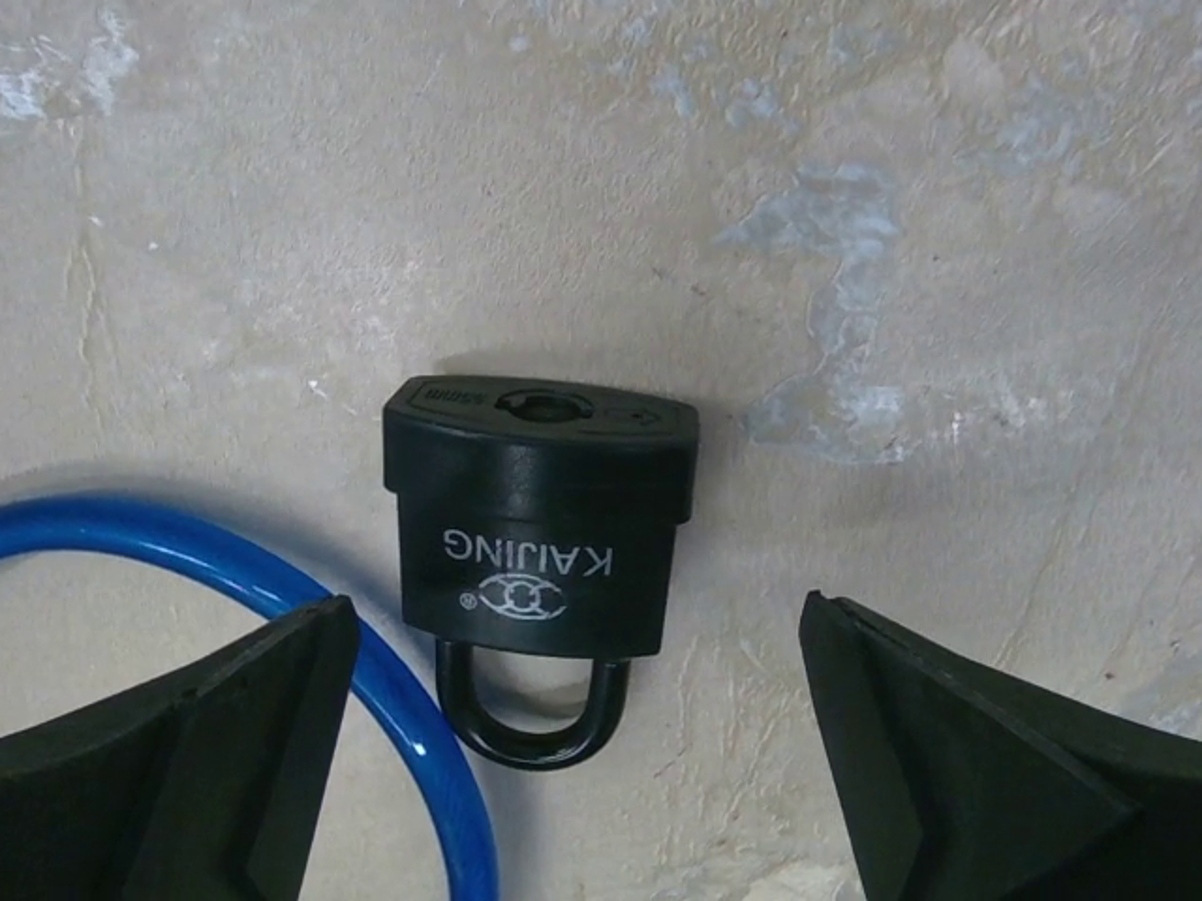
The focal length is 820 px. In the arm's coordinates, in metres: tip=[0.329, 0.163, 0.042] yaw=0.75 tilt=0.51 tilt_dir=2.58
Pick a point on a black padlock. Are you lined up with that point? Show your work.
Black padlock: pixel (539, 535)
Spot straight below the gripper: (582, 639)
Offset right in the picture ≈ -0.007 m
Offset up in the picture ≈ 0.022 m
Picture right, in the arm's axes = (cos(yaw), sin(yaw)) = (cos(0.75), sin(0.75)) = (0.732, 0.682)
Picture up, in the arm's axes = (-sin(yaw), cos(yaw)) = (-0.682, 0.732)
Move = offset right × picture right + offset up × picture up = -0.007 × (0.732, 0.682) + 0.022 × (-0.682, 0.732) = (-0.020, 0.011) m
New position = tip + move = (0.329, 0.163) + (-0.020, 0.011) = (0.309, 0.174) m
Distance to move = √((-0.020)² + 0.011²) = 0.023 m
Lined up (within 0.02 m)? 0.023 ≥ 0.02, so no
